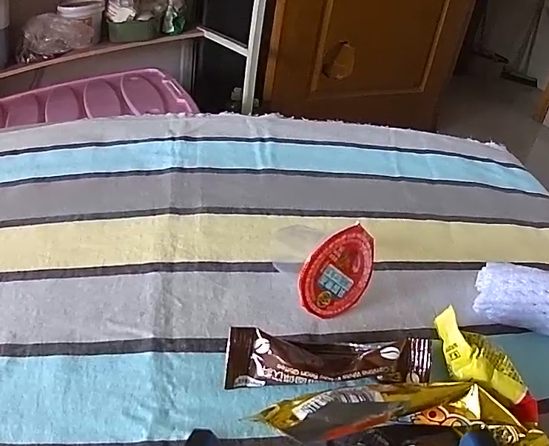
Operator: Could you work out the distance between the spot at pixel column 374, row 46 and the counter at column 48, row 284?
Robot: 130.8cm.
Operator: Which is at less depth: the spot at pixel column 476, row 51 or the spot at pixel column 190, row 226?
Robot: The spot at pixel column 190, row 226.
Operator: Report the depth value at the counter at column 48, row 284.
Robot: 21.7cm.
Operator: Quick one: depth of the spot at pixel column 371, row 40?
Robot: 129.2cm.
Operator: Estimate how far from the lens the spot at pixel column 374, row 46 is.
Robot: 131.5cm.
Operator: closer one? the spot at pixel column 46, row 22 / the spot at pixel column 16, row 282
Robot: The spot at pixel column 16, row 282.
Operator: Would the spot at pixel column 61, row 166 be more than 53cm from the camera in this shot? Reply YES or NO.
Robot: NO.
Operator: What is the distance between the spot at pixel column 61, row 166 and the spot at pixel column 46, row 22, measured point to point?
Robot: 87.1cm.
